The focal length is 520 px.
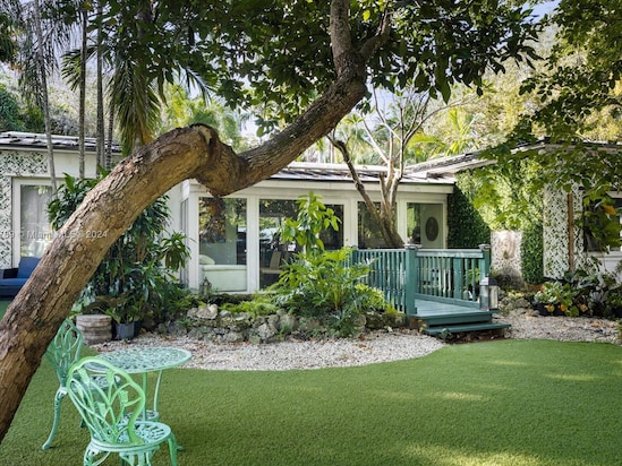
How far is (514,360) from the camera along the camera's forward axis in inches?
238

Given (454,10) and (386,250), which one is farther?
(386,250)

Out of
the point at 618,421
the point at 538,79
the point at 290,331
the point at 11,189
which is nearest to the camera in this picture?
the point at 618,421

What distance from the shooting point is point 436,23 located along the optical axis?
4285mm

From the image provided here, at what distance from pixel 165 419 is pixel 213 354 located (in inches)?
101

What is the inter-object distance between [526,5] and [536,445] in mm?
8723

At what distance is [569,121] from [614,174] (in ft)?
2.71

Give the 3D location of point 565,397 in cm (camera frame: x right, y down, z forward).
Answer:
(225, 145, 449)

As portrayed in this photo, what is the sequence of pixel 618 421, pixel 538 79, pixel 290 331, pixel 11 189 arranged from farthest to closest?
pixel 11 189
pixel 290 331
pixel 538 79
pixel 618 421

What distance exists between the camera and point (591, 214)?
19.6 feet

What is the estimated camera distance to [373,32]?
474 cm

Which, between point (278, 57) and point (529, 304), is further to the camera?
point (529, 304)

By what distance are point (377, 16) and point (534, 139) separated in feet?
7.21

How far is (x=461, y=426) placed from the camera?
3773 millimetres

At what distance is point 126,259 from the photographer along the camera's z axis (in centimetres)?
773

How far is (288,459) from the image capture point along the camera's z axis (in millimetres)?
3235

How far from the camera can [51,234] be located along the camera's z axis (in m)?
12.1

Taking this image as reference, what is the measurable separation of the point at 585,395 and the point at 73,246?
14.4 ft

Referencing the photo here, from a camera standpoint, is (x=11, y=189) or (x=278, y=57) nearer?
(x=278, y=57)

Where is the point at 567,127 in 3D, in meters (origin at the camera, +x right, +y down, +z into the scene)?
(2.91, -1.20, 5.79)

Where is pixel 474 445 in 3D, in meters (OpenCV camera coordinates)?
(1.09, 1.42, 3.42)

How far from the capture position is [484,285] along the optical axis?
26.7 feet

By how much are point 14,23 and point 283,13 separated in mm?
8644
